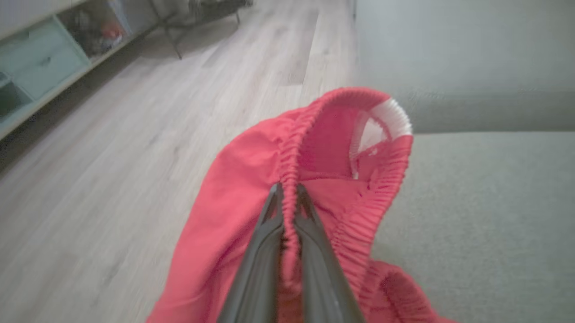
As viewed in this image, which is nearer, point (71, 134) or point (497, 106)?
point (497, 106)

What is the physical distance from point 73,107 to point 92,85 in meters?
0.309

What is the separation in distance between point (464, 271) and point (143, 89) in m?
1.776

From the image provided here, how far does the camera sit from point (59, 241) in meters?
0.739

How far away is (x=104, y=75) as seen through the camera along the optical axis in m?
1.756

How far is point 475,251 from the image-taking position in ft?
0.556

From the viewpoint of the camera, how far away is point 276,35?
1.641 metres

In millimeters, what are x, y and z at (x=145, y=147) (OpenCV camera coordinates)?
(-659, -110, 1006)

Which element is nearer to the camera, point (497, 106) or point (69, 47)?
point (497, 106)

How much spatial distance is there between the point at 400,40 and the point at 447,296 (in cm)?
54.5

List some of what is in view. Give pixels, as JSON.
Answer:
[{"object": "elastic waistband", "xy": [291, 147]}]

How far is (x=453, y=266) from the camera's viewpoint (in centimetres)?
16.7

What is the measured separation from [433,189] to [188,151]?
0.922 m

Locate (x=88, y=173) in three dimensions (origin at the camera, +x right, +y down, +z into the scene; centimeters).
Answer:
(-89.7, 1.1, 95.9)

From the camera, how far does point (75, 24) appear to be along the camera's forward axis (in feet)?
5.184

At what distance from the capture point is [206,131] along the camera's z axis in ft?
3.289

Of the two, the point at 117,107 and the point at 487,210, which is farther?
the point at 117,107

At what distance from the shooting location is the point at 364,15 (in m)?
0.814
